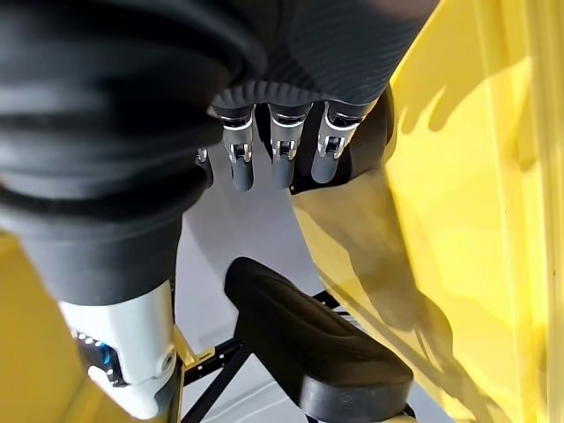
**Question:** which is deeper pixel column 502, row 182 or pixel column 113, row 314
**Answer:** Pixel column 502, row 182

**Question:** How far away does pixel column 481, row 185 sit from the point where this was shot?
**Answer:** 16.4 cm

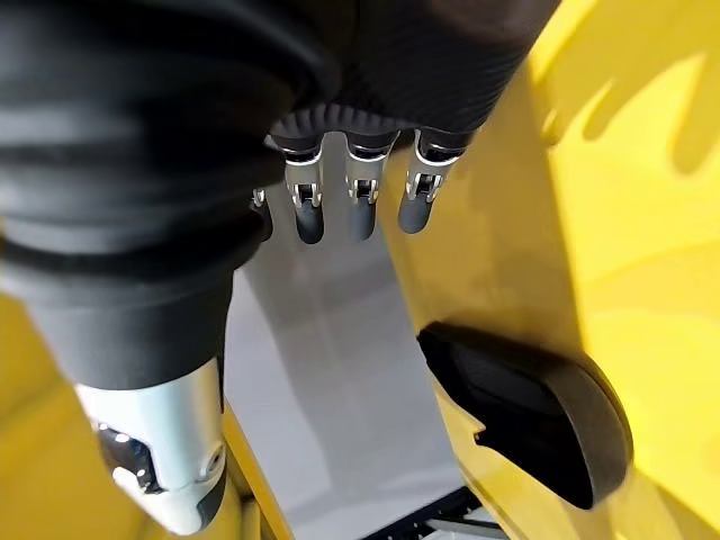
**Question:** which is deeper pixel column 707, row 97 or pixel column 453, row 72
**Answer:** Pixel column 707, row 97

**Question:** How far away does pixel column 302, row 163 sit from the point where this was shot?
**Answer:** 15.3 cm

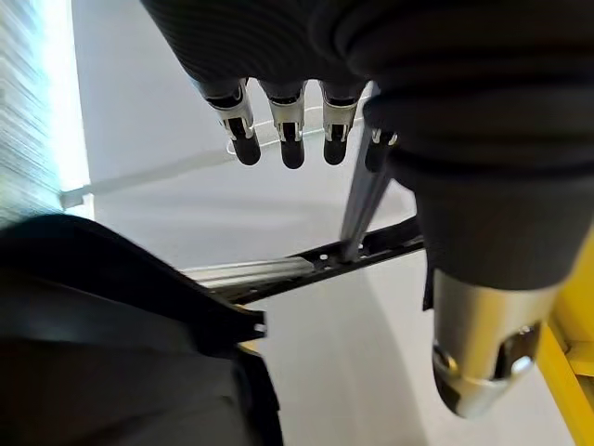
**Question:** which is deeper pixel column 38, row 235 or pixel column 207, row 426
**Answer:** Pixel column 207, row 426

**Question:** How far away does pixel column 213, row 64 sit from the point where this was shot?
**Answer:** 8.3 cm

